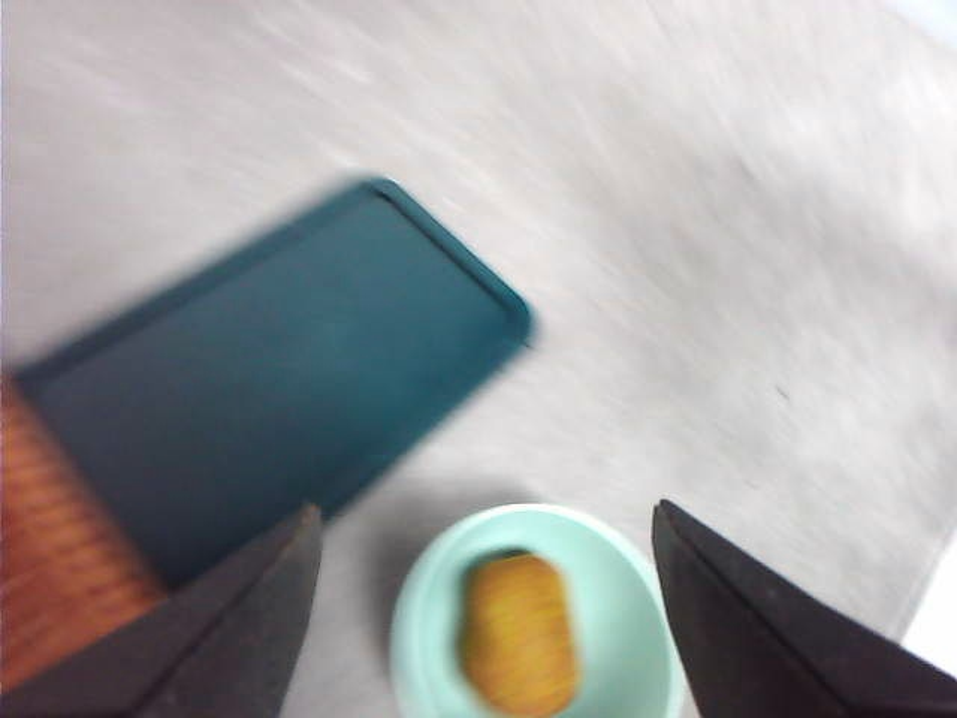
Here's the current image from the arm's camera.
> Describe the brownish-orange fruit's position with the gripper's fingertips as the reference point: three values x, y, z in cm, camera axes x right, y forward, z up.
1.1, 17.1, -9.2
